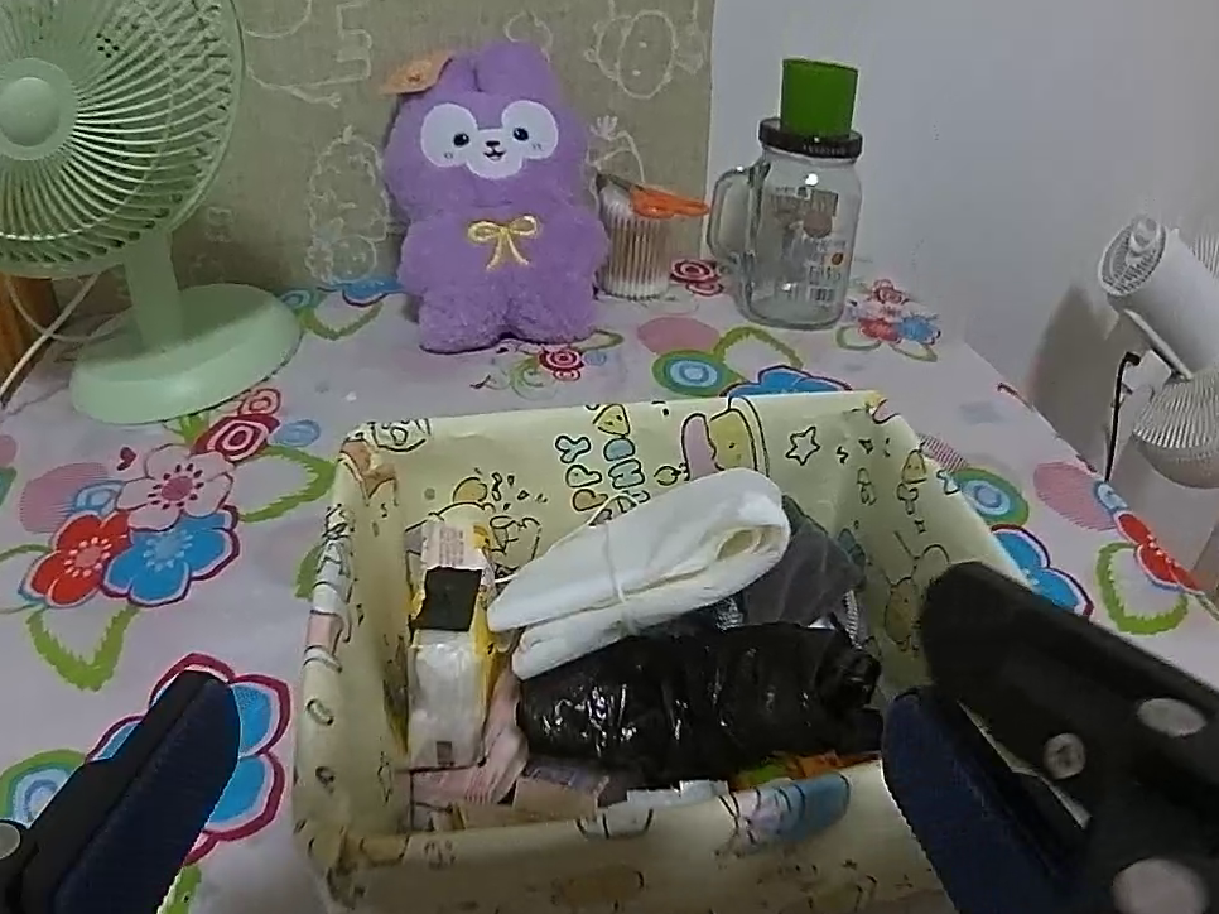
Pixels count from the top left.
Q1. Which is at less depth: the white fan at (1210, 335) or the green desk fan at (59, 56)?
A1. The green desk fan.

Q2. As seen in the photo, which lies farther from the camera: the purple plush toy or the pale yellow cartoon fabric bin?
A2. The purple plush toy.

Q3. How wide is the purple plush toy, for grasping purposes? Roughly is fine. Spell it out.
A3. Twelve centimetres.

